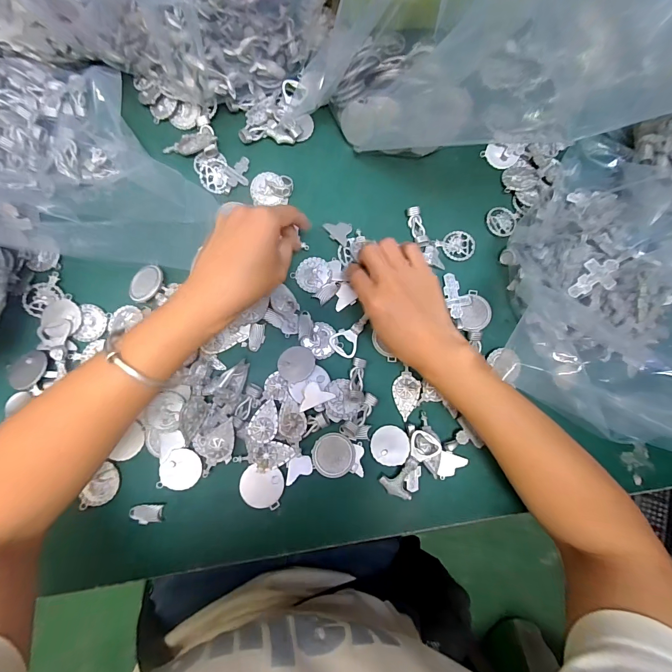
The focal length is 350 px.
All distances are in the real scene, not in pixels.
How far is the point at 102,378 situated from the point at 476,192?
405 millimetres

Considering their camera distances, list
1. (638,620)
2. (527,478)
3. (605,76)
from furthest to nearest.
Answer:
(605,76) → (527,478) → (638,620)

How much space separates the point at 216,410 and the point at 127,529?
0.130 meters

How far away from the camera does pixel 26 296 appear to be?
0.341m

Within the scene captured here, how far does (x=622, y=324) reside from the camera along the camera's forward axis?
1.126 feet

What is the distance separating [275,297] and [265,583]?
319 mm

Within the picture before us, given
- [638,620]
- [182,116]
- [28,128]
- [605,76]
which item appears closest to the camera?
[638,620]

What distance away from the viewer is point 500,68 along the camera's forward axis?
0.410m

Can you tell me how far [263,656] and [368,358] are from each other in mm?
240

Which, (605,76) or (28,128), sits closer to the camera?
(28,128)

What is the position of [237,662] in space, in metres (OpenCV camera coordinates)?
(-0.059, 0.195, 0.209)

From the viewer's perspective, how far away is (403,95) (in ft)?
1.189

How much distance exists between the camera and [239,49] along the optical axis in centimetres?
37.2

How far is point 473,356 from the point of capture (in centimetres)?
29.4

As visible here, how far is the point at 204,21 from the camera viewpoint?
0.355m

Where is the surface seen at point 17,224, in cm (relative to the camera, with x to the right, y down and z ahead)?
(-31.3, -11.0, 34.4)

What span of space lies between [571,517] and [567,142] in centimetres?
40.2

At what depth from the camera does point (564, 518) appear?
0.270 metres

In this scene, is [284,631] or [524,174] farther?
[524,174]

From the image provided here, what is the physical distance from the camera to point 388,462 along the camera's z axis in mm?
334

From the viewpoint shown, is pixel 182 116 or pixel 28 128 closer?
pixel 28 128

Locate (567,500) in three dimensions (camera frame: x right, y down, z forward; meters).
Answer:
(0.178, 0.126, 0.269)

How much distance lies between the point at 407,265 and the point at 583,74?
371 mm
